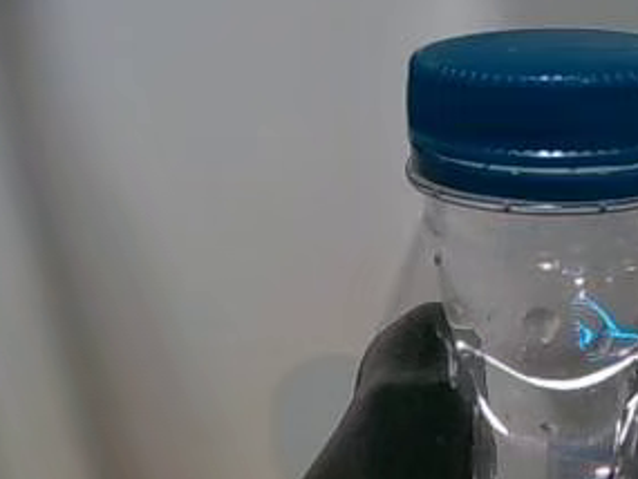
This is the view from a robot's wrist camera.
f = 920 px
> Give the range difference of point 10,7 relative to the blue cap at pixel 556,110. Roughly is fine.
100 mm
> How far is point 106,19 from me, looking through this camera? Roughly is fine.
184 mm
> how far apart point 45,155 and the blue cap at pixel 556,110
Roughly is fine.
131 mm
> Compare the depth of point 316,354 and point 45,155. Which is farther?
point 316,354
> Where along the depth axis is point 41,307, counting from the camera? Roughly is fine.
180 mm
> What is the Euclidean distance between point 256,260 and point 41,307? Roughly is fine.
45 mm
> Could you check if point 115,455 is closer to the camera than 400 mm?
yes
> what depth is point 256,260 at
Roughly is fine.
204 mm
